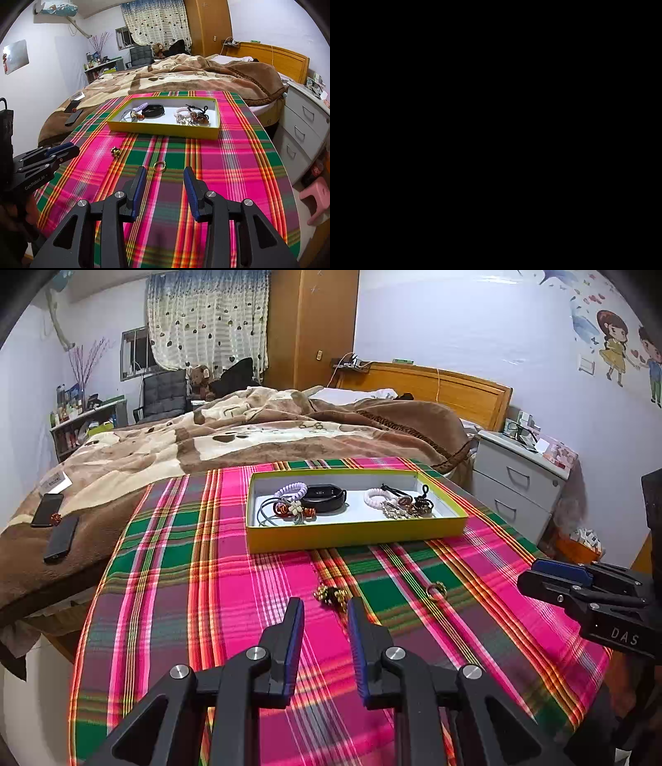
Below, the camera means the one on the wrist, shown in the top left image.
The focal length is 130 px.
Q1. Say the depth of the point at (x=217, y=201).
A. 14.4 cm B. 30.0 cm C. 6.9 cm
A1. C

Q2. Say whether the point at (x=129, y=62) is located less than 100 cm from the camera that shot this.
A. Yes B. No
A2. B

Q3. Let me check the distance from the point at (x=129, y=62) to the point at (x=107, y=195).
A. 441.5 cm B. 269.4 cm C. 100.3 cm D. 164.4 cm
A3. B

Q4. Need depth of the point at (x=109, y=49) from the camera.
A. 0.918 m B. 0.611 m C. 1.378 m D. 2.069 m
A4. D

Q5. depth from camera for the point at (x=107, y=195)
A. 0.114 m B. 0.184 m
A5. B

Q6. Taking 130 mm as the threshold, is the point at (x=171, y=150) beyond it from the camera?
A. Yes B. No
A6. A

